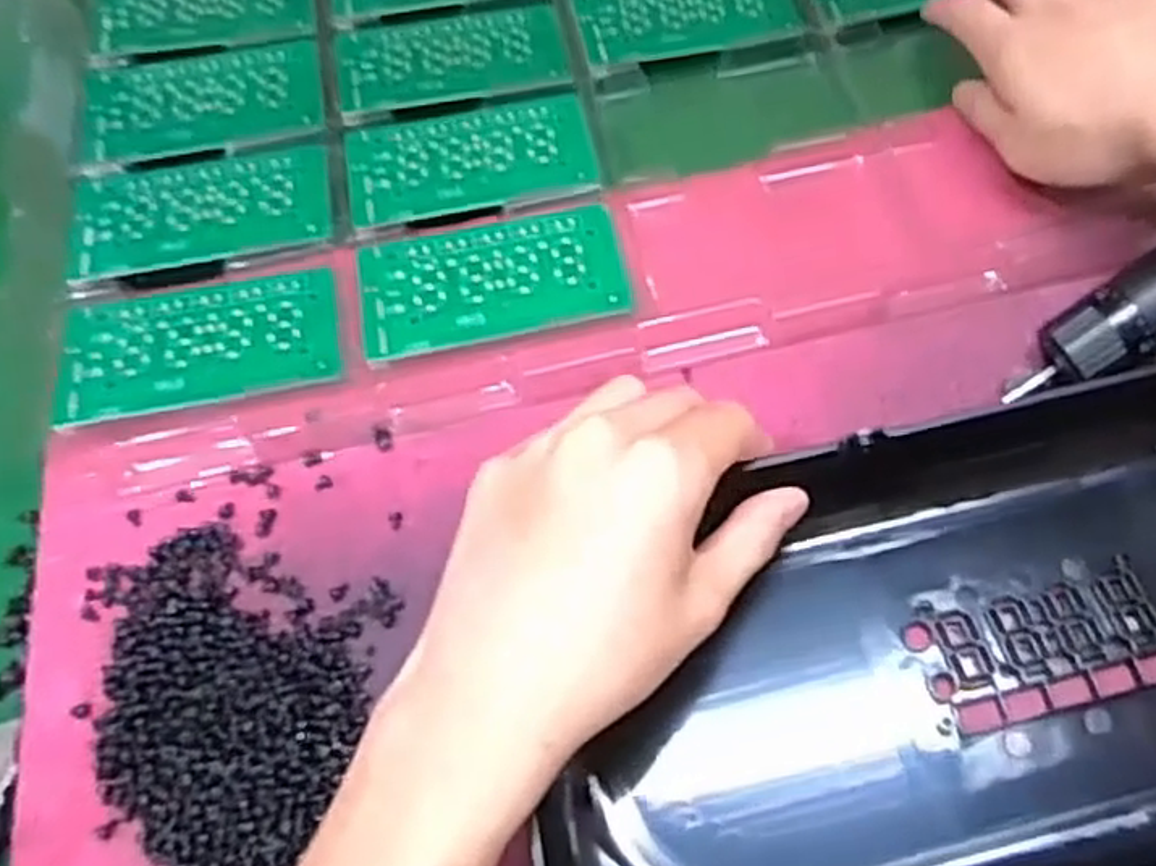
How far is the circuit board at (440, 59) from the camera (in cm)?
49.6
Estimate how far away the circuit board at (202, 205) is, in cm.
44.6
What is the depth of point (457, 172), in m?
0.46
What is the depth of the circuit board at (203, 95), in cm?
48.5
